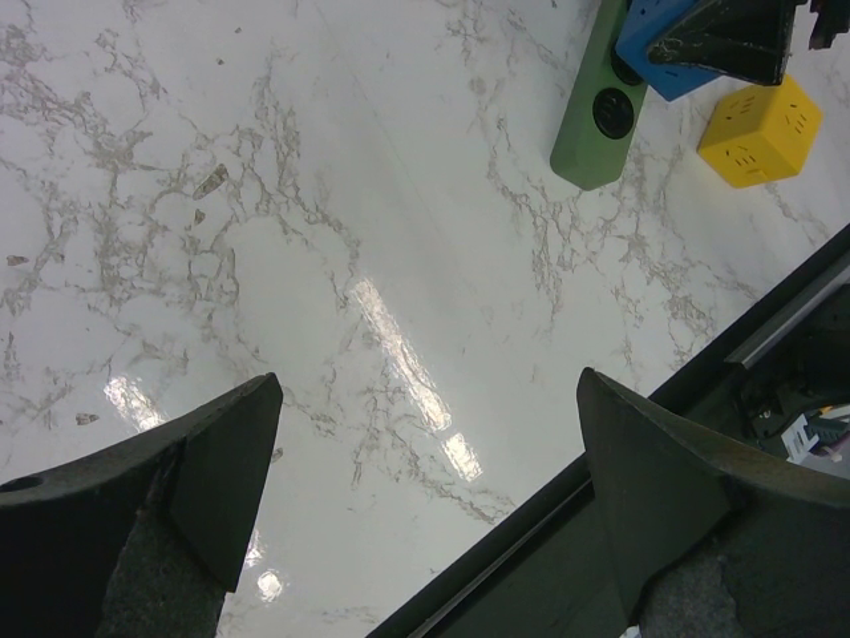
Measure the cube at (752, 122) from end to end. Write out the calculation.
Real size: about 8.7 cm
Edge pixels: (727, 97), (800, 170)
Apparent size = sqrt((800 - 727)^2 + (170 - 97)^2) = 103 px
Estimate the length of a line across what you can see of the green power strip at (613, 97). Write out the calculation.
Real size: about 5.1 cm
Edge pixels: (575, 85), (640, 106)
Apparent size = sqrt((640 - 575)^2 + (106 - 85)^2) = 68 px
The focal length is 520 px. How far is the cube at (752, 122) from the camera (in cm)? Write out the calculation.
Distance from the camera = focal length * real size / apparent size = 520 * 8.7 / 103 = 43.9 cm
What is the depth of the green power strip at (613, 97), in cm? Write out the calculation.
Distance from the camera = focal length * real size / apparent size = 520 * 5.1 / 68 = 39.0 cm
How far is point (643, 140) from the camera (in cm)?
42.6
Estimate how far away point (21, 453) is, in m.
0.271
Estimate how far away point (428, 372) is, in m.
0.358
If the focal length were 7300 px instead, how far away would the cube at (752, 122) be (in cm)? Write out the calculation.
Distance from the camera = focal length * real size / apparent size = 7300 * 8.7 / 103 = 616.6 cm
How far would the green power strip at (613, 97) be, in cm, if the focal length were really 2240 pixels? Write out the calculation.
Distance from the camera = focal length * real size / apparent size = 2240 * 5.1 / 68 = 168.0 cm
